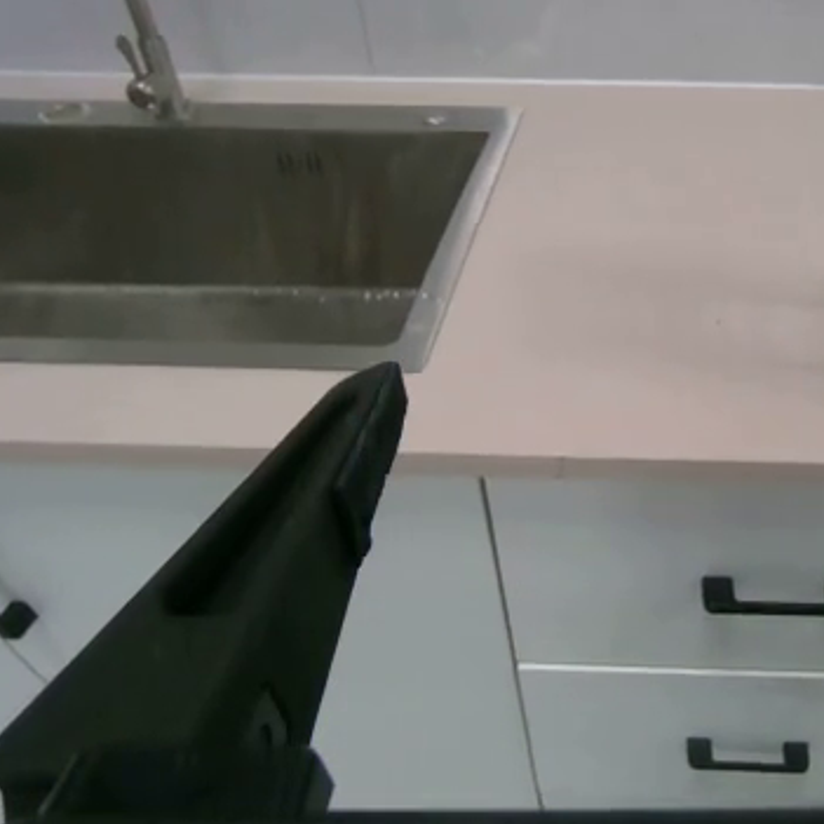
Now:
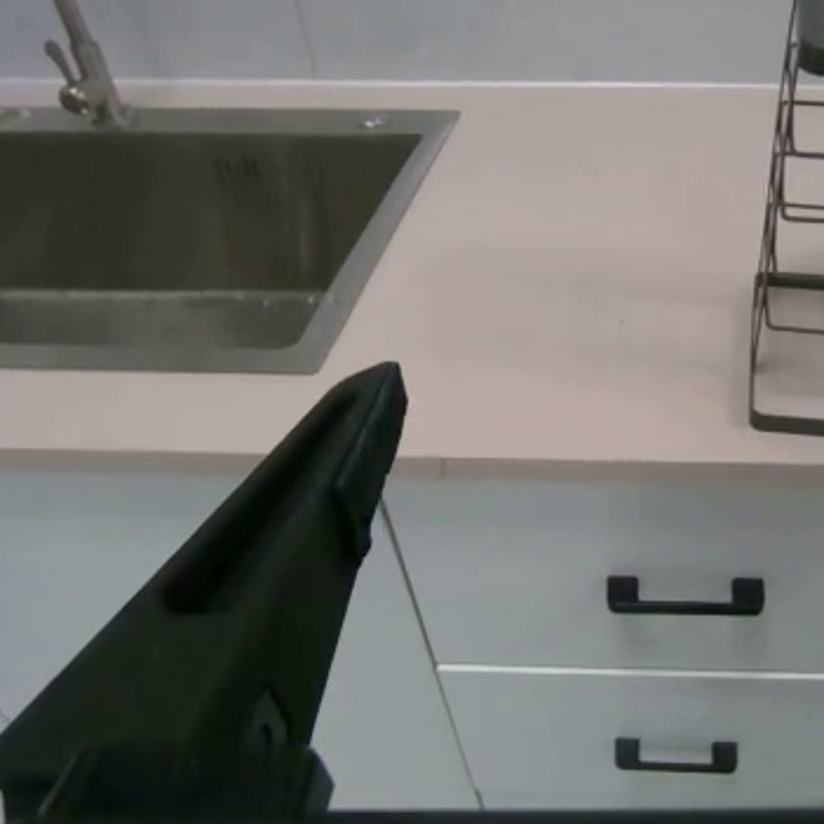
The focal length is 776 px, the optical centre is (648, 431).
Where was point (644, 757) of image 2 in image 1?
[716, 756]
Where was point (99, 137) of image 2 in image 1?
[163, 131]
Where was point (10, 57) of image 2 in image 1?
[67, 51]
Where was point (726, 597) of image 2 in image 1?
[821, 598]
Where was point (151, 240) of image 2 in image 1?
[209, 235]
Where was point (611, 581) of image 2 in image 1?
[706, 581]
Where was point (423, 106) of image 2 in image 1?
[490, 103]
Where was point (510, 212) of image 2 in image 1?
[589, 211]
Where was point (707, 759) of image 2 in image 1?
[779, 759]
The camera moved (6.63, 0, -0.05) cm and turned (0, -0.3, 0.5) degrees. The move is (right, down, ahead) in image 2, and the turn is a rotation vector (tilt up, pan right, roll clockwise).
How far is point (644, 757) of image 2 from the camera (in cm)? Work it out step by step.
Match in image 1: (716, 756)
Lens distortion: small
Corrected for the turn = (716, 756) rotated by (0, 0.3, -0.5) degrees = (723, 756)
Shift in x = 723 - 644 = 79 px
Pixels from centre = 723 - 648 = 75 px
Depth = (focal length * move right - pixels from centre * move ahead) / shift = (776 * 6.63 - 75 * (-0.05)) / 79 = (5144.88 - (-3.75)) / 79 = 5148.63 / 79 = 65.2 cm
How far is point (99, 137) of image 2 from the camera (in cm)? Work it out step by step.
Match in image 1: (163, 131)
Lens distortion: small
Corrected for the turn = (163, 131) rotated by (0, 0.3, -0.5) degrees = (166, 136)
Shift in x = 166 - 99 = 67 px
Pixels from centre = 166 - 648 = -482 px
Depth = (focal length * move right - pixels from centre * move ahead) / shift = (776 * 6.63 - (-482) * (-0.05)) / 67 = (5144.88 - 24.1) / 67 = 5120.78 / 67 = 76.4 cm
